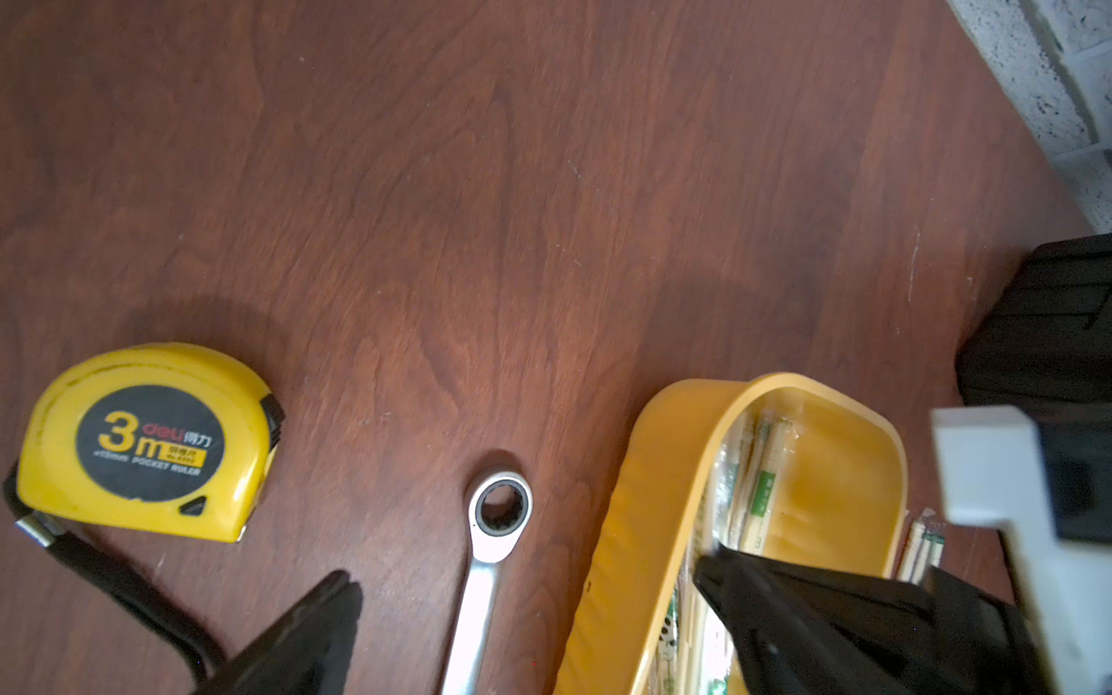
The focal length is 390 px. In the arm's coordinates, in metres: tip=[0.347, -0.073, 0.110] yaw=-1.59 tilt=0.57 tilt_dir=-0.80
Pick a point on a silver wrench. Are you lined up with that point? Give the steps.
Silver wrench: pixel (496, 525)
Where the gripper would land: (466, 451)
Offset right in the picture: about 0.012 m
Offset up in the picture: about -0.034 m
Picture right, in the arm's axes = (cos(yaw), sin(yaw)) = (cos(-1.59), sin(-1.59)) = (-0.019, -1.000)
Picture up, in the arm's axes = (-sin(yaw), cos(yaw)) = (1.000, -0.019)
Move = offset right * picture right + offset up * picture up = 0.012 * (-0.019, -1.000) + (-0.034) * (1.000, -0.019) = (-0.034, -0.011) m
New position = tip + move = (0.347, -0.073) + (-0.034, -0.011) = (0.313, -0.084) m
Distance to move = sqrt((-0.034)^2 + (-0.011)^2) = 0.036 m
Lined up (within 0.02 m)? 0.036 >= 0.02, so no
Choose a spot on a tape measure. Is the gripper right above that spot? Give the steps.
Tape measure: pixel (156, 428)
Where the gripper would land: (466, 451)
Offset right in the picture: about -0.099 m
Offset up in the picture: about 0.027 m
Picture right, in the arm's axes = (cos(yaw), sin(yaw)) = (cos(-1.59), sin(-1.59)) = (-0.019, -1.000)
Picture up, in the arm's axes = (-sin(yaw), cos(yaw)) = (1.000, -0.019)
Move = offset right * picture right + offset up * picture up = -0.099 * (-0.019, -1.000) + 0.027 * (1.000, -0.019) = (0.029, 0.098) m
New position = tip + move = (0.347, -0.073) + (0.029, 0.098) = (0.376, 0.025) m
Distance to move = sqrt(0.029^2 + 0.098^2) = 0.102 m
Lined up (within 0.02 m)? 0.102 >= 0.02, so no
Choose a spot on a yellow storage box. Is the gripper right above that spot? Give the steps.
Yellow storage box: pixel (836, 527)
Where the gripper would land: (466, 451)
Offset right in the picture: about 0.229 m
Offset up in the picture: about -0.068 m
Picture right, in the arm's axes = (cos(yaw), sin(yaw)) = (cos(-1.59), sin(-1.59)) = (-0.019, -1.000)
Picture up, in the arm's axes = (-sin(yaw), cos(yaw)) = (1.000, -0.019)
Move = offset right * picture right + offset up * picture up = 0.229 * (-0.019, -1.000) + (-0.068) * (1.000, -0.019) = (-0.072, -0.228) m
New position = tip + move = (0.347, -0.073) + (-0.072, -0.228) = (0.275, -0.301) m
Distance to move = sqrt((-0.072)^2 + (-0.228)^2) = 0.239 m
Lined up (within 0.02 m)? 0.239 >= 0.02, so no
